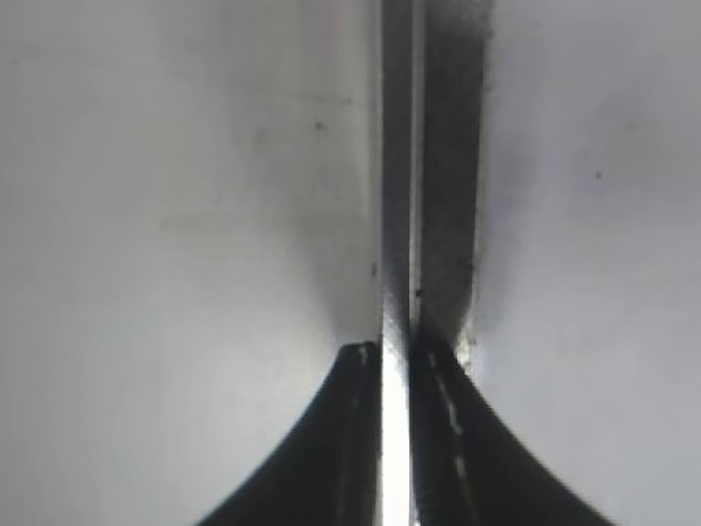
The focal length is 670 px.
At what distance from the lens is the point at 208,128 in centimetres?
10.8

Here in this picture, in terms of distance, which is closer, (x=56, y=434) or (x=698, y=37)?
(x=698, y=37)

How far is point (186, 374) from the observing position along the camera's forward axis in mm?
129

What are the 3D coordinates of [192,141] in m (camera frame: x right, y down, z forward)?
(-0.026, -0.020, 0.109)

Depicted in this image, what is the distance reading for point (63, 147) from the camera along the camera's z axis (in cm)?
11.1

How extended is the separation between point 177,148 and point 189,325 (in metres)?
0.03

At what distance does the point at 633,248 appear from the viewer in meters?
0.11

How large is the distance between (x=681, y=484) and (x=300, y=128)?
0.10 m

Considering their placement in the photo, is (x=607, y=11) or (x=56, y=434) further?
(x=56, y=434)

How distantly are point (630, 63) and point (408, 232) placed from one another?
0.139 feet

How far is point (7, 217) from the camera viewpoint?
117 millimetres

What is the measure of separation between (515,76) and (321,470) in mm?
62

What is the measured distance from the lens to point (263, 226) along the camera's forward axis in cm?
11.5

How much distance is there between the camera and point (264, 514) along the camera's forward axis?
0.07 m

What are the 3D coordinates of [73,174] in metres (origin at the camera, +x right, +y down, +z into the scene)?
(-0.046, -0.015, 0.113)

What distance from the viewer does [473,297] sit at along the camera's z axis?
11.5 cm

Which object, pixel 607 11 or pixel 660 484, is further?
pixel 660 484

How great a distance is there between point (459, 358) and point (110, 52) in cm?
7.6

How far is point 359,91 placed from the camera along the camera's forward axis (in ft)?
0.34

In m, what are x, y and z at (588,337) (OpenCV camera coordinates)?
(0.041, 0.013, 0.117)

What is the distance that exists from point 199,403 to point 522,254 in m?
0.07
